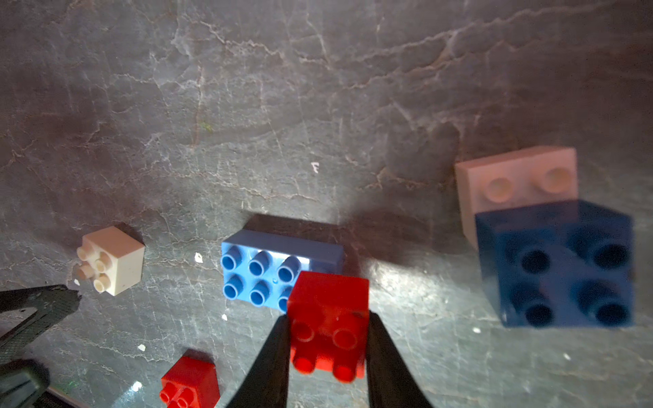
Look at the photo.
> Is it pixel x=530, y=300 or pixel x=250, y=183 that's farther from the camera?
pixel x=250, y=183
> long blue brick visible? (yes/no)
yes
> Is pixel x=121, y=254 nearer to the camera than the clamped red brick, or the other way round? Not visible? Then just say "n/a".
the clamped red brick
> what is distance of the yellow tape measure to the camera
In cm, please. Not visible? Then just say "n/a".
n/a
> please estimate depth for pixel x=388, y=355
In cm, please.
about 7.1 cm
> Give a pixel on the dark blue square brick, and its distance along the optical axis in cm. Not visible? Then just say "n/a".
x=555, y=261, 6.6 cm
